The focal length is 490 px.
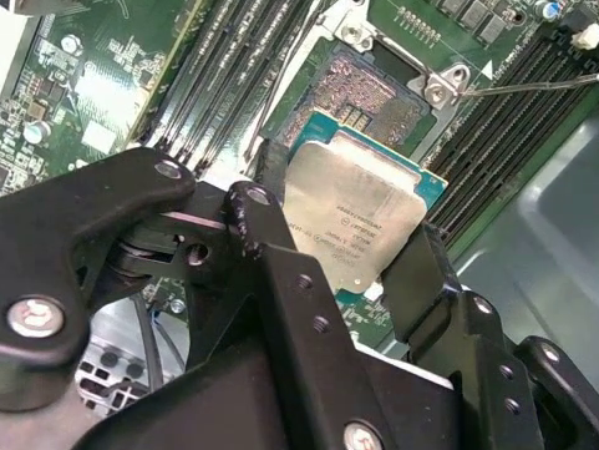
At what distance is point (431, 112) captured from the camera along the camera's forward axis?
0.228m

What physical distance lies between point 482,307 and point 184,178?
0.247 ft

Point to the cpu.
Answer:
(354,213)

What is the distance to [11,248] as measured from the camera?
0.230 ft

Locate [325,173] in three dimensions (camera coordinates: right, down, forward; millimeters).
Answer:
(7, -14, 136)

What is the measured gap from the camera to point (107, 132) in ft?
0.772

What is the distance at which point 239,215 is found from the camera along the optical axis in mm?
104

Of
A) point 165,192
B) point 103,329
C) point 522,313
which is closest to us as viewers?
point 165,192

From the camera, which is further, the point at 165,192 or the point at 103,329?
the point at 103,329

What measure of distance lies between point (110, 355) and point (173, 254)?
0.774 ft

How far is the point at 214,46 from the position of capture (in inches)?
8.44

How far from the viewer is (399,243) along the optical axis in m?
0.145

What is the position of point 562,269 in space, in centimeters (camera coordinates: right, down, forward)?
(10.8, 1.8, 19.9)

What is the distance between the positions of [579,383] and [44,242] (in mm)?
111

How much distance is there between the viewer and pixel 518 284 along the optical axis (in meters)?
0.217

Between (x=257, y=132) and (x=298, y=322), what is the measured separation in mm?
169

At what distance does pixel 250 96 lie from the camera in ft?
0.739

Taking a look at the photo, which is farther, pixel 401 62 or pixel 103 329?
pixel 103 329
